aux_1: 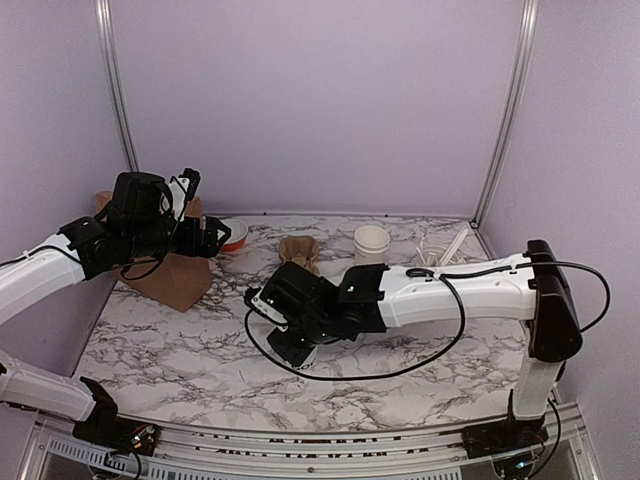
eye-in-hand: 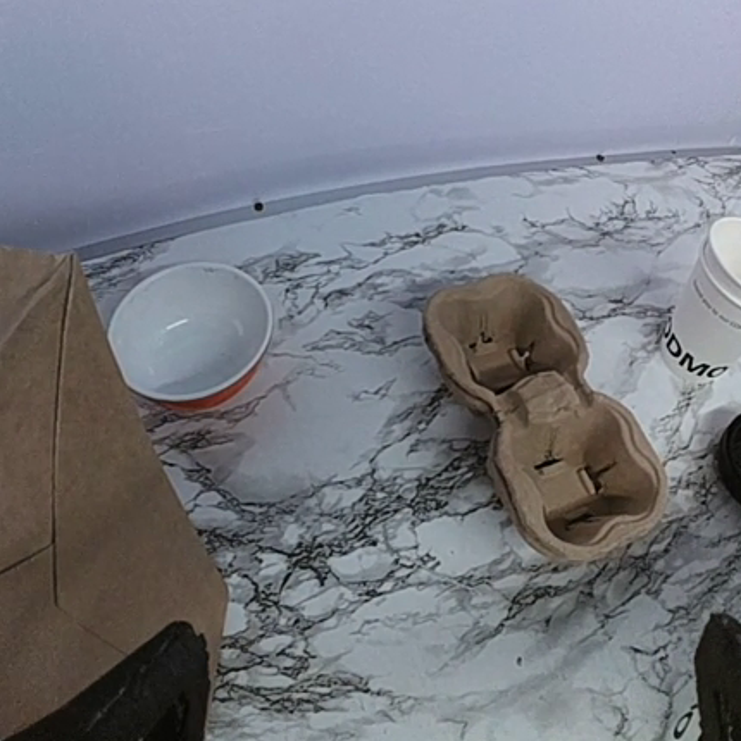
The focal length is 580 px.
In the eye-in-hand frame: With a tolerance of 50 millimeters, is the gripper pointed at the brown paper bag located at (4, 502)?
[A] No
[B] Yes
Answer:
[A] No
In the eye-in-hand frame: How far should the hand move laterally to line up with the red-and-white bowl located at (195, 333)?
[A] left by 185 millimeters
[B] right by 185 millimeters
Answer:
[A] left by 185 millimeters
